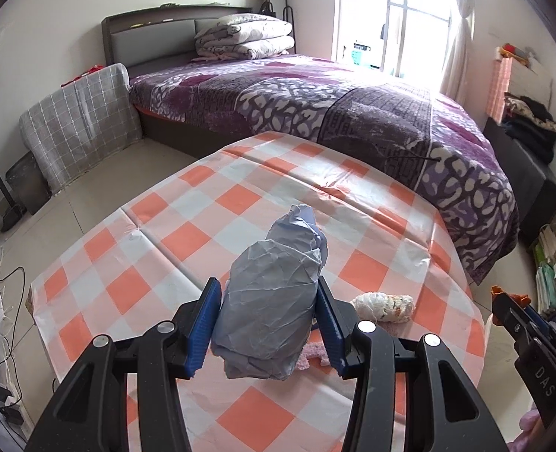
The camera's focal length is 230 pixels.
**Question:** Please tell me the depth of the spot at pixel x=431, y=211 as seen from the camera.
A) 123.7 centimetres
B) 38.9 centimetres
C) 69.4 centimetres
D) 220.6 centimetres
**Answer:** B)

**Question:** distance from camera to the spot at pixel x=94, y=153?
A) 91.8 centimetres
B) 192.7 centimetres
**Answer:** A)

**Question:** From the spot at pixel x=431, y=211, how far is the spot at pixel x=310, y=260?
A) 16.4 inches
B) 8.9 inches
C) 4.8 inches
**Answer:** A)

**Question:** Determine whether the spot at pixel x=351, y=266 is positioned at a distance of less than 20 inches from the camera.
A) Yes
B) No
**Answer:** A)

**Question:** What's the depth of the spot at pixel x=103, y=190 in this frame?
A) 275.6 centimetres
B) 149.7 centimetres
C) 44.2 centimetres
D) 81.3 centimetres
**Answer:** D)

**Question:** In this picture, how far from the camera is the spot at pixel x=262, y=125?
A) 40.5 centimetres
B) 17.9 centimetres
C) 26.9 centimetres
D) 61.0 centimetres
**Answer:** D)

